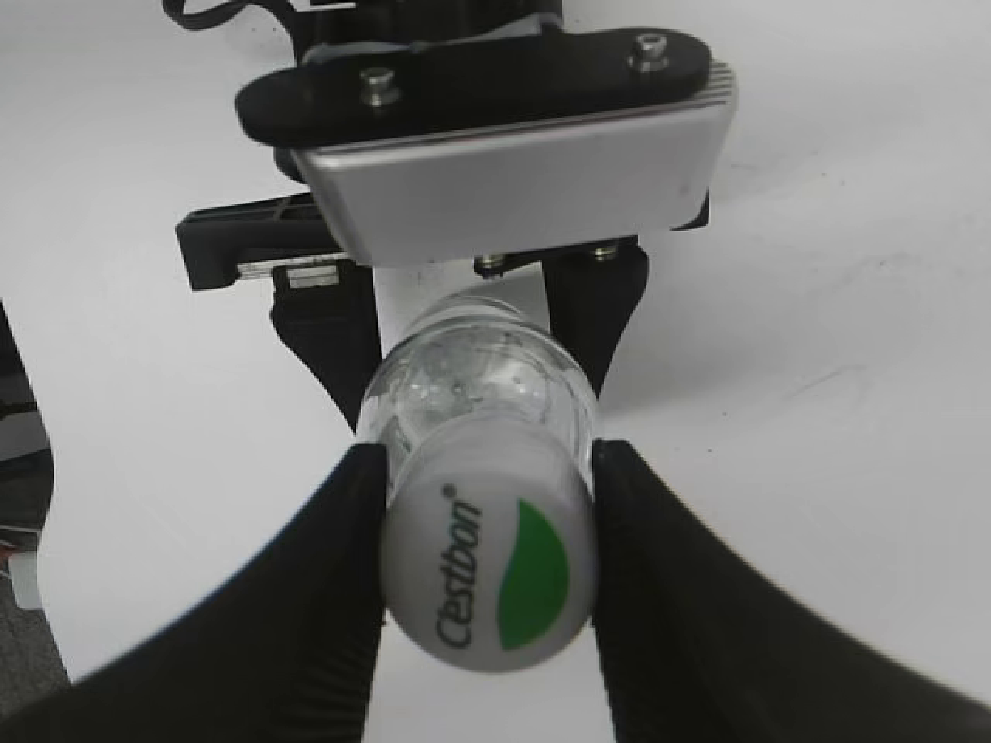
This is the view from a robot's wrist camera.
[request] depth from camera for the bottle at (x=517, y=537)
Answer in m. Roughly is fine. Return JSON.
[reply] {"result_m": 0.10}
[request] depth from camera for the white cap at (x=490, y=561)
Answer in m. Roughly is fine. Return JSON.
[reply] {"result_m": 0.10}
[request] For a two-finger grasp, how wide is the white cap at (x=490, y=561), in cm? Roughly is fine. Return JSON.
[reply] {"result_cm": 3}
